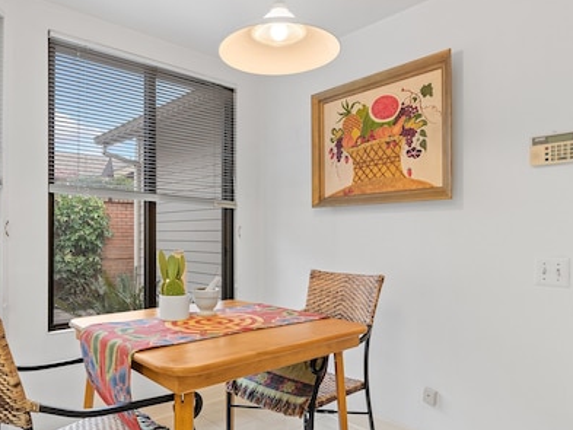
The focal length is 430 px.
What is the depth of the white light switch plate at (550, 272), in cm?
191.2
